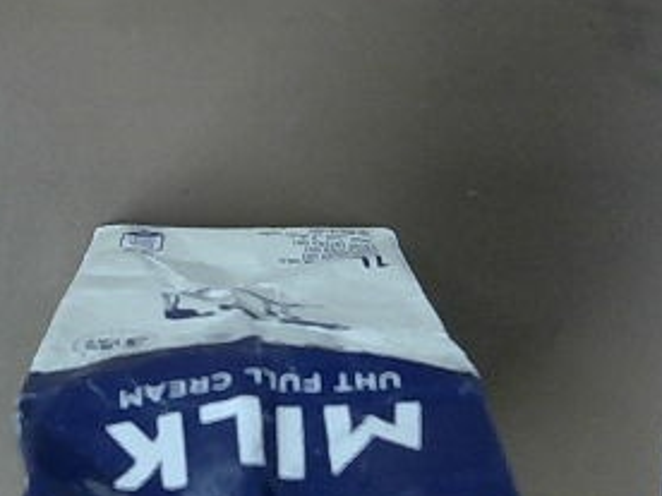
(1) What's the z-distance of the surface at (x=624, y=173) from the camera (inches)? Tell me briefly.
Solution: 11.1 inches.
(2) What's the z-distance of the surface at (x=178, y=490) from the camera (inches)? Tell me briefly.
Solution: 5.6 inches.
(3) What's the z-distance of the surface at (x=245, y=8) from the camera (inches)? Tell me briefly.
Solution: 10.4 inches.
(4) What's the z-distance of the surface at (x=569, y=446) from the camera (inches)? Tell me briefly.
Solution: 11.7 inches.
